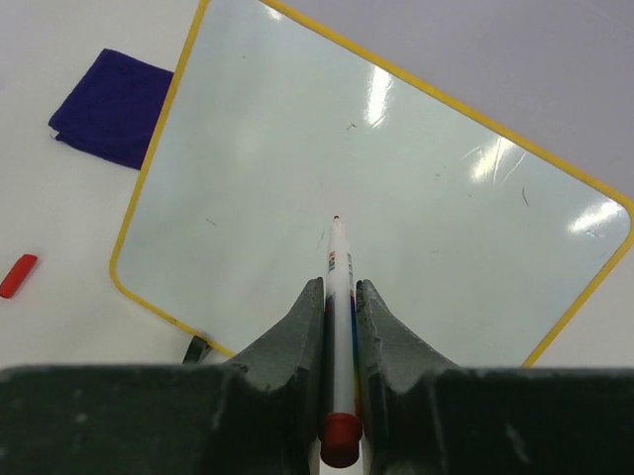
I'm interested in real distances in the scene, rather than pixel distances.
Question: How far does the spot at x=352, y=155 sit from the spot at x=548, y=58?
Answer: 410 mm

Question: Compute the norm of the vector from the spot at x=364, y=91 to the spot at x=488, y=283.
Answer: 167 mm

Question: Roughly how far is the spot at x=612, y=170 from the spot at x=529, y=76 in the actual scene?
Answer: 201 mm

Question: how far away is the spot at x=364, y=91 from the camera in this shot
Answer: 297 mm

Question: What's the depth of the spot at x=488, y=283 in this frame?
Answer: 312 mm

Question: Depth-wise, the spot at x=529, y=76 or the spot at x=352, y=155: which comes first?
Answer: the spot at x=352, y=155

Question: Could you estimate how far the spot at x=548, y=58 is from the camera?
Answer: 549 mm

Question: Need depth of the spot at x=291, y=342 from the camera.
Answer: 90 mm

